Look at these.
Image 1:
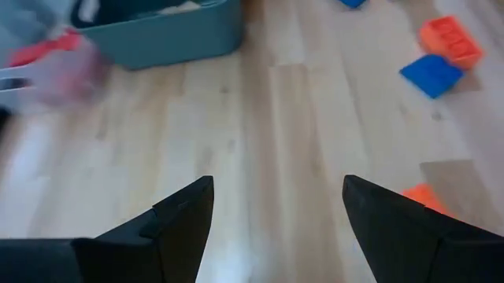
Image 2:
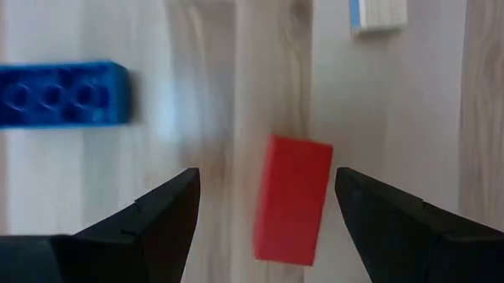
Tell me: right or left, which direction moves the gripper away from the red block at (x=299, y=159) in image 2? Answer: left
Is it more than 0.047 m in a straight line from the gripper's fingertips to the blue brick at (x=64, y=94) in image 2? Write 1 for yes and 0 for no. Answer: 1
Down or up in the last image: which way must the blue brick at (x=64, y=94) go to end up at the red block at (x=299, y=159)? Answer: down
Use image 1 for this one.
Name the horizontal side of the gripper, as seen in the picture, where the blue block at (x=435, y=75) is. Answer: right
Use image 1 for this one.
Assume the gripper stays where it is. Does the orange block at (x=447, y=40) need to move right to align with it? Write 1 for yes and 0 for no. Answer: 0
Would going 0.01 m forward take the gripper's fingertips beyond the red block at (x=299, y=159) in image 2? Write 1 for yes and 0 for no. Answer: 0
